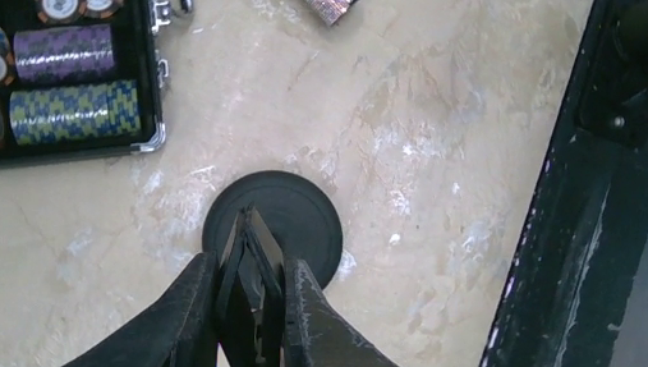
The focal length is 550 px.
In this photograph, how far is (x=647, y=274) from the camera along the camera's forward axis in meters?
0.515

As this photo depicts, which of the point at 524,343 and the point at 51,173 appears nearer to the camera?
the point at 51,173

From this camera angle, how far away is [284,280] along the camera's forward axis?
12.2 centimetres

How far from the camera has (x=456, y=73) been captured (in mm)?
493

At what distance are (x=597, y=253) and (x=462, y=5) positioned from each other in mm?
251

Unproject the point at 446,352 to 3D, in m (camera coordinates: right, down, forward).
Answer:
(0.103, 0.143, 0.473)

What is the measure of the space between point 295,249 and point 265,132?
0.324ft

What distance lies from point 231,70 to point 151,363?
0.390 metres

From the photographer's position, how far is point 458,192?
0.486m

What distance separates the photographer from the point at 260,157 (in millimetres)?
446

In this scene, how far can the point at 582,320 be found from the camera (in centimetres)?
49.6

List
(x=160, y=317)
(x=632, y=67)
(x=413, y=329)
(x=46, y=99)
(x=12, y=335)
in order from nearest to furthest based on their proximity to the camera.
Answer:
(x=160, y=317)
(x=46, y=99)
(x=12, y=335)
(x=413, y=329)
(x=632, y=67)

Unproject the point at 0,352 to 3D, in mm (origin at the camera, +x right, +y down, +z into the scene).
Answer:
(-241, 126, 390)

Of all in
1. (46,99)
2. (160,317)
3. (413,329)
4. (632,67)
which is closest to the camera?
(160,317)

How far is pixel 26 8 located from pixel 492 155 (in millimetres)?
402

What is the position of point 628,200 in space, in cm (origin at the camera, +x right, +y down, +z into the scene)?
(27.4, 1.5, 51.6)

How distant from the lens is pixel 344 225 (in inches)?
18.10

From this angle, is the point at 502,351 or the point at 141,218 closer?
the point at 141,218

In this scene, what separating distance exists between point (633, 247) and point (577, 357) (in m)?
0.112

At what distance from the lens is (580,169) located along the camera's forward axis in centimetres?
51.0

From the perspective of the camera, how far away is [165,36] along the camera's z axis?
435 mm

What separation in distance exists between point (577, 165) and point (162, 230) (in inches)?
14.46

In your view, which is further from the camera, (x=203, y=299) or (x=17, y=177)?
(x=17, y=177)
